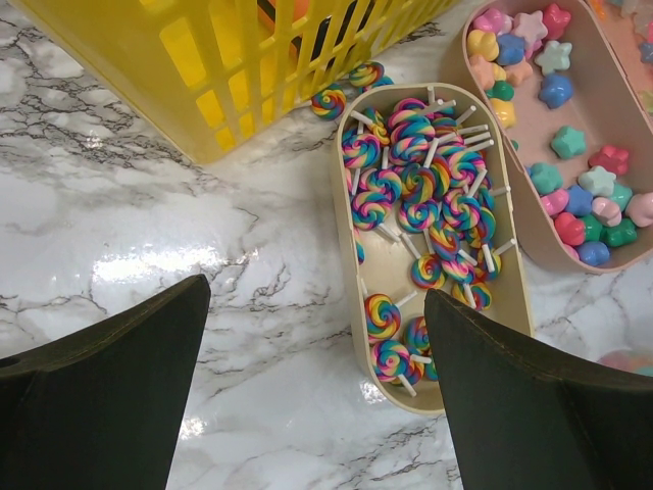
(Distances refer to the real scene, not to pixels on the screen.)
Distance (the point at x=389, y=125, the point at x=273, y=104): 3 inches.
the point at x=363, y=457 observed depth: 10 inches.
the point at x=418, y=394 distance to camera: 10 inches.
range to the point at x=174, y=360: 5 inches.
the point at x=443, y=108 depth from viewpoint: 9 inches.
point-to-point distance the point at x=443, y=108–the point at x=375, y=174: 2 inches.
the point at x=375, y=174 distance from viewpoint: 10 inches.
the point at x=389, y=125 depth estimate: 10 inches.
